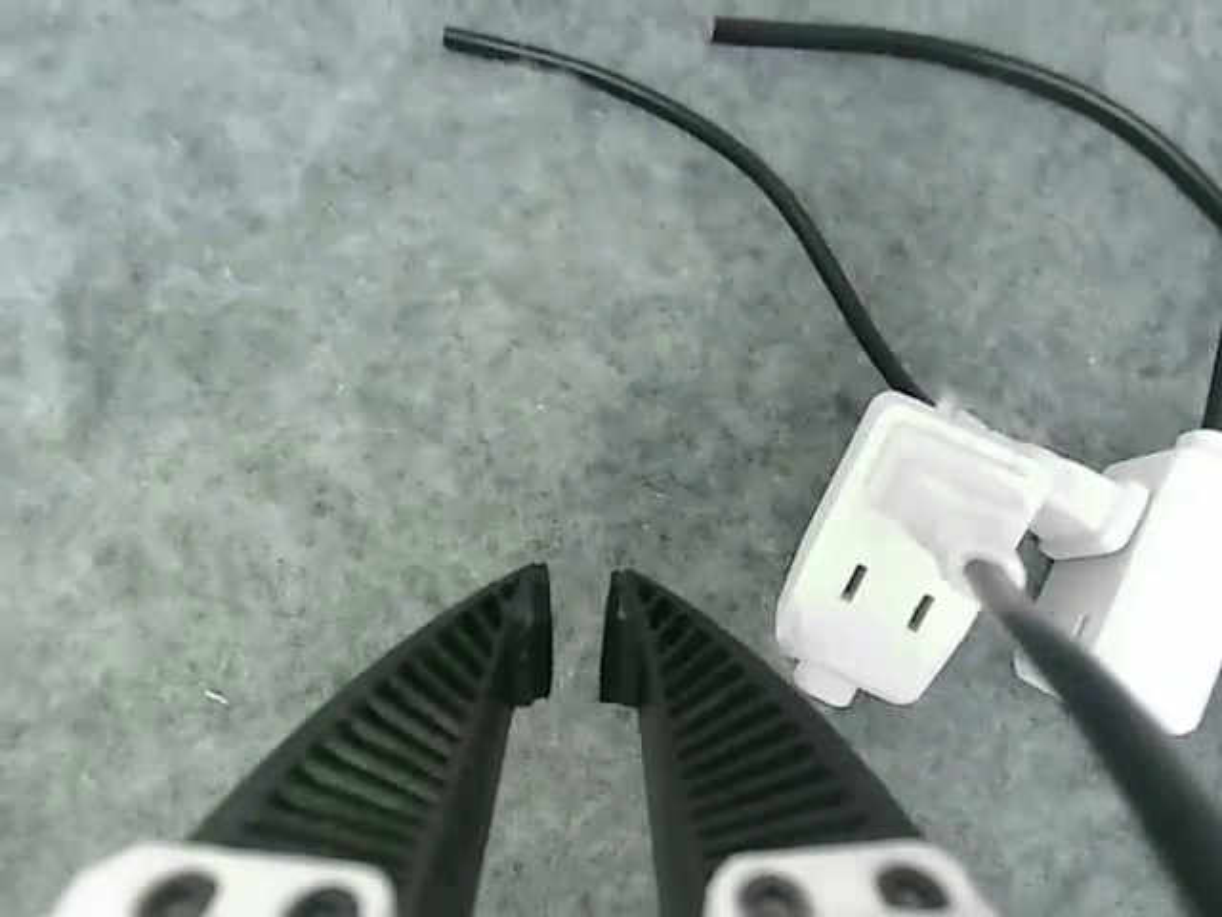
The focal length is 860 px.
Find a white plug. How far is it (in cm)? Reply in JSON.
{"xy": [930, 488], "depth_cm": 15.2}
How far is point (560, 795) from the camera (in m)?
0.16
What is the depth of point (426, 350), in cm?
17.0
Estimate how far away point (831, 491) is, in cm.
16.6
